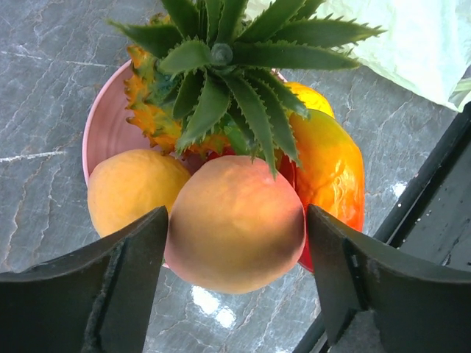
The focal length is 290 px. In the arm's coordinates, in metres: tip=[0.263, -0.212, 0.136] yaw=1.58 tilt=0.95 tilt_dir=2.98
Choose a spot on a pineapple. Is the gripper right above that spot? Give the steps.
Pineapple: at (203, 90)
Going straight down, the gripper lands at: (236, 213)
Gap right in the picture ≈ -0.023 m
Gap up in the picture ≈ 0.047 m
Picture right, in the arm's axes = (cos(yaw), sin(yaw)) = (cos(1.58), sin(1.58)) = (-0.009, 1.000)
Picture up, in the arm's axes = (-sin(yaw), cos(yaw)) = (-1.000, -0.009)
Move = gap right × picture right + gap up × picture up = -0.023 × (-0.009, 1.000) + 0.047 × (-1.000, -0.009) = (-0.047, -0.023) m
New position = tip + move = (0.263, -0.212) + (-0.047, -0.023) = (0.216, -0.235) m
Length of the move = √((-0.047)² + (-0.023)²) = 0.052 m
Lined up (within 0.02 m)? 0.052 ≥ 0.02, so no
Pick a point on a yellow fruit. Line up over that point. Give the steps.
Yellow fruit: at (136, 182)
Going straight down, the gripper lands at: (236, 213)
Gap right in the picture ≈ -0.054 m
Gap up in the picture ≈ 0.018 m
Picture right, in the arm's axes = (cos(yaw), sin(yaw)) = (cos(1.58), sin(1.58)) = (-0.009, 1.000)
Picture up, in the arm's axes = (-sin(yaw), cos(yaw)) = (-1.000, -0.009)
Move = gap right × picture right + gap up × picture up = -0.054 × (-0.009, 1.000) + 0.018 × (-1.000, -0.009) = (-0.018, -0.054) m
New position = tip + move = (0.263, -0.212) + (-0.018, -0.054) = (0.245, -0.266) m
Length of the move = √((-0.018)² + (-0.054)²) = 0.057 m
Lined up before the move (within 0.02 m)? 0.057 ≥ 0.02, so no
